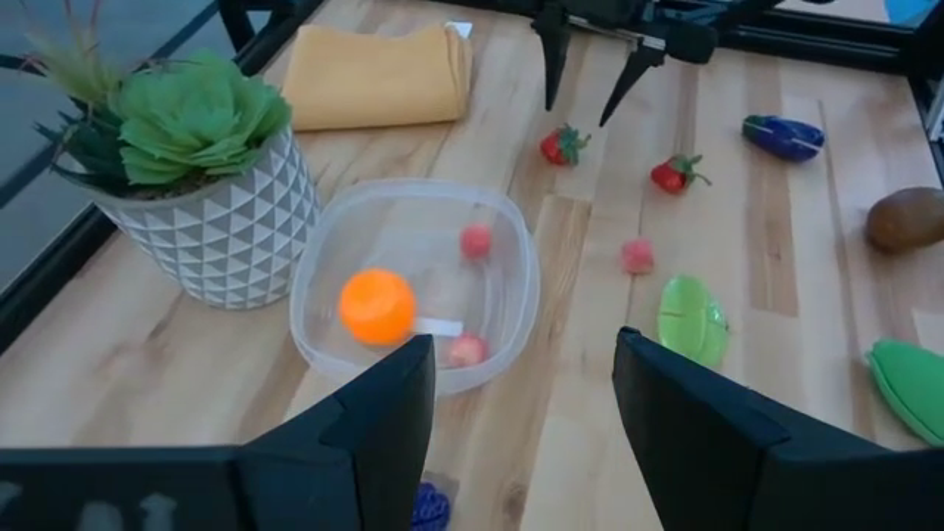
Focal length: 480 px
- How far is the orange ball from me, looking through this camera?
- 0.327m
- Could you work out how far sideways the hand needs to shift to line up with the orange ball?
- left 0.080m
